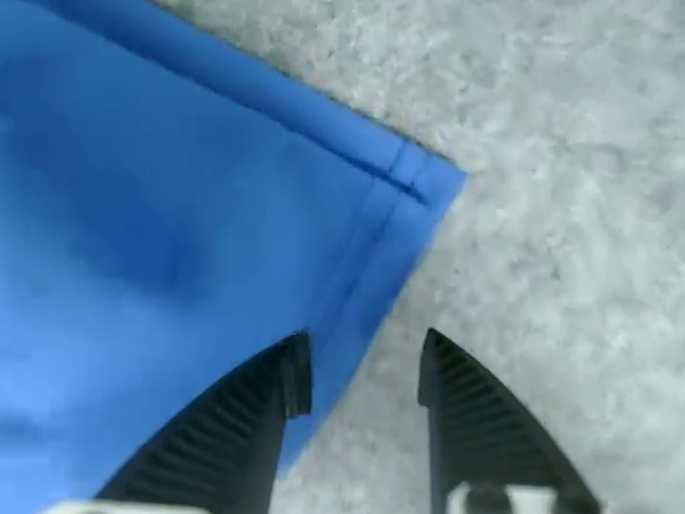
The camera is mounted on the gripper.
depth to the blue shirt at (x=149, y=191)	116mm.
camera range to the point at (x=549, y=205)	129mm.
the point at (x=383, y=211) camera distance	120mm.
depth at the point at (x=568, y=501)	76mm.
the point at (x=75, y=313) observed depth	127mm.
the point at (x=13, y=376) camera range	133mm.
